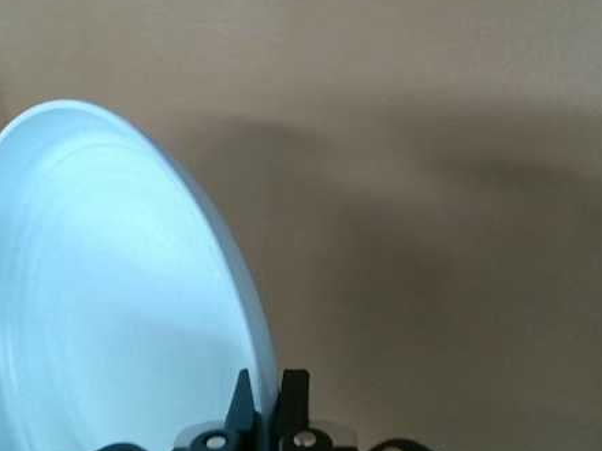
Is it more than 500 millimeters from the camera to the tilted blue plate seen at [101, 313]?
no
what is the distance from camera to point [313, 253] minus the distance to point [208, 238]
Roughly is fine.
~174 millimeters
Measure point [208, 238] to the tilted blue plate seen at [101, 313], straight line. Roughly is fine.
~107 millimeters
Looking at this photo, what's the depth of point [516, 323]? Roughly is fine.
~272 millimeters
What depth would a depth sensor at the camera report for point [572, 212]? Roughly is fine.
~248 millimeters
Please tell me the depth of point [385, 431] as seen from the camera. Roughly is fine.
~328 millimeters
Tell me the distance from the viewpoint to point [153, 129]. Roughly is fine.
~379 millimeters
